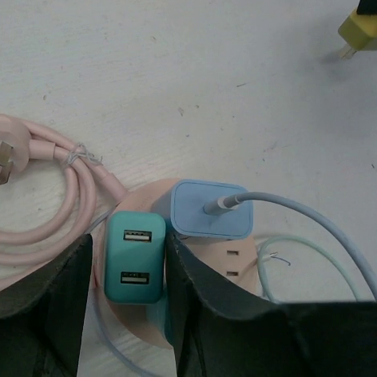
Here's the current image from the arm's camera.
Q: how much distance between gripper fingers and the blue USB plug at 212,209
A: Roughly 4.1 cm.
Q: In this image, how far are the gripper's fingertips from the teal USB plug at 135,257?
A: Roughly 1.4 cm.
